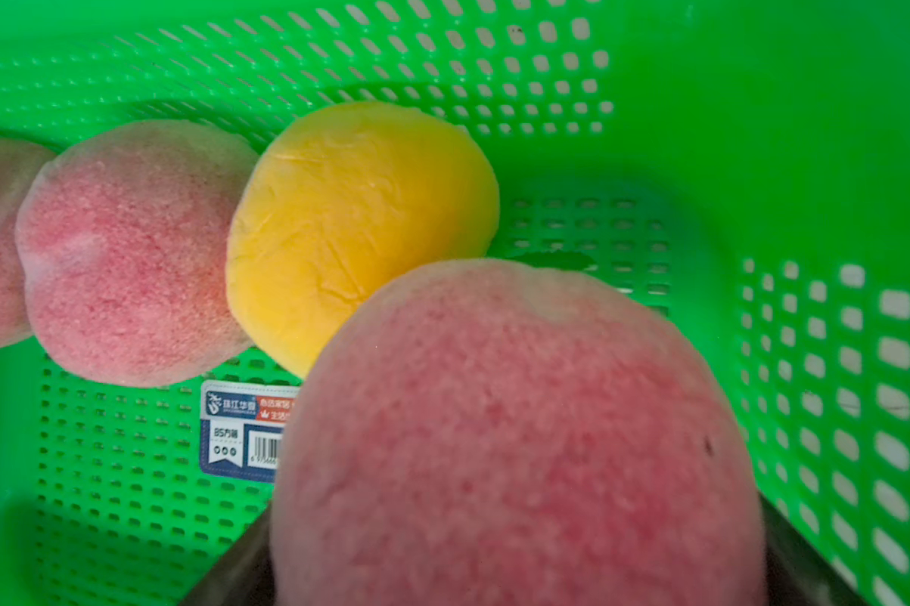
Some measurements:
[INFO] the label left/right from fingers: Left by 10.9cm
